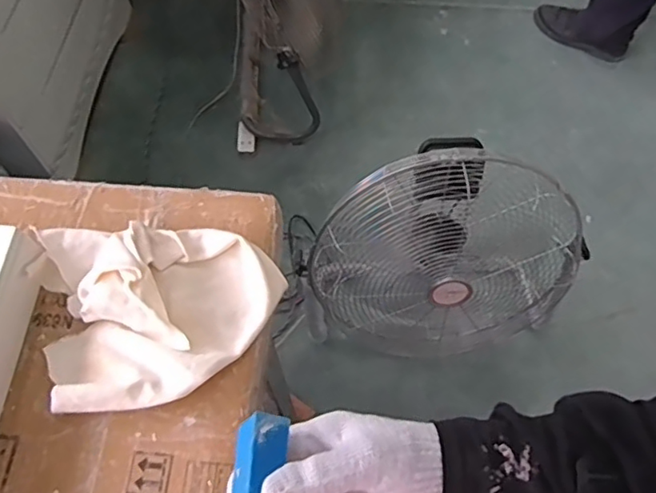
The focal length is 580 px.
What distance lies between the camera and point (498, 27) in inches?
66.59

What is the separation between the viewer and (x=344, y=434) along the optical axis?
1.168 ft

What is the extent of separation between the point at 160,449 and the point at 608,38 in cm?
162.1

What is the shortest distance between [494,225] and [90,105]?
104.7 centimetres

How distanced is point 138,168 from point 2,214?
34.94 inches

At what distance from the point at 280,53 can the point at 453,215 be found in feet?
1.679

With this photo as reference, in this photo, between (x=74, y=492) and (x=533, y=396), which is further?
(x=533, y=396)

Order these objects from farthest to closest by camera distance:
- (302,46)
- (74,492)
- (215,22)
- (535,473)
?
(215,22), (302,46), (74,492), (535,473)

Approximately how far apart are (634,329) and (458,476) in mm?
1117

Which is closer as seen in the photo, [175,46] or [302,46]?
[302,46]

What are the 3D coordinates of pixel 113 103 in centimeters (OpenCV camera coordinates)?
(-58.6, -39.0, 157.8)

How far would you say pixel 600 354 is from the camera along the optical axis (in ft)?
4.107

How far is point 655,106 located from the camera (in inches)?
61.34

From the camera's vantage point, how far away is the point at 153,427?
473 mm

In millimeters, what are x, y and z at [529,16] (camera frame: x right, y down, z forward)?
(591, -676, 1698)

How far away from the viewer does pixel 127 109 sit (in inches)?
63.40

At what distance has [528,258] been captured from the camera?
1139 millimetres

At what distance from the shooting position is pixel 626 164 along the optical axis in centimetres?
145.9

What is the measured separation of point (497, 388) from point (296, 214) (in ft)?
2.093

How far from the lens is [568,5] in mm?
1713

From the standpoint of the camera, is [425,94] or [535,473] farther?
[425,94]

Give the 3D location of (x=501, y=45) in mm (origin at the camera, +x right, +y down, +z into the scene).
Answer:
(496, -576, 1655)

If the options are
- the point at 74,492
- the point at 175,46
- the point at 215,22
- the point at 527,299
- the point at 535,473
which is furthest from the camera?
the point at 215,22
